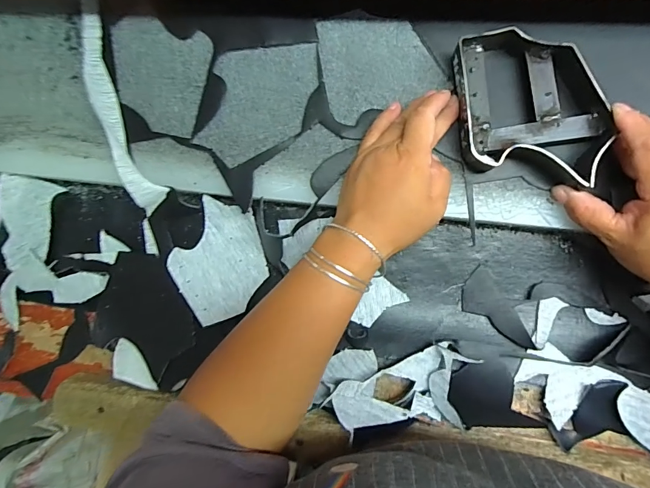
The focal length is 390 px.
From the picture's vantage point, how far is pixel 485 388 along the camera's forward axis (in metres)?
0.350

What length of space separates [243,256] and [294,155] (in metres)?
0.120

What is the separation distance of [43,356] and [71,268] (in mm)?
98

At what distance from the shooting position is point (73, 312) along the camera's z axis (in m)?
0.418

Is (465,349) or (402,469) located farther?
(465,349)

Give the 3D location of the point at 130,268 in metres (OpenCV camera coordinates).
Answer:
(-0.212, 0.027, 0.423)

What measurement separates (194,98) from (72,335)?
28.8 centimetres

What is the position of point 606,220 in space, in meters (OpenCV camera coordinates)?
(0.223, -0.018, 0.306)

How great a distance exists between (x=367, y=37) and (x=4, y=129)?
378 millimetres

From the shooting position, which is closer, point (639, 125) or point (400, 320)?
point (639, 125)

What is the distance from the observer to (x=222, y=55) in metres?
0.371

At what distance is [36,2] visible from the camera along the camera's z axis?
0.367 meters

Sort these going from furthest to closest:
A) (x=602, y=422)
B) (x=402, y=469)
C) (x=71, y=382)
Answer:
(x=71, y=382), (x=602, y=422), (x=402, y=469)

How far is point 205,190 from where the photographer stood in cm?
38.1

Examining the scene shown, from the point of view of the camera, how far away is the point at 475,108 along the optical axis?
32.4 centimetres

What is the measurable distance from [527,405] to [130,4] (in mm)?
533

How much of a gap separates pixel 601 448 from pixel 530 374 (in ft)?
0.282

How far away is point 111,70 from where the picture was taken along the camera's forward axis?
0.386 m

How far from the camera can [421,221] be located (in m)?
0.308

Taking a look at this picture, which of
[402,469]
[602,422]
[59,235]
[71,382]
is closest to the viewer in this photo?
[402,469]

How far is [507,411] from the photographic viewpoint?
0.350 m

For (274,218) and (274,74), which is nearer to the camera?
(274,74)

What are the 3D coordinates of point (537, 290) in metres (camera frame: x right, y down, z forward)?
(0.200, 0.044, 0.365)
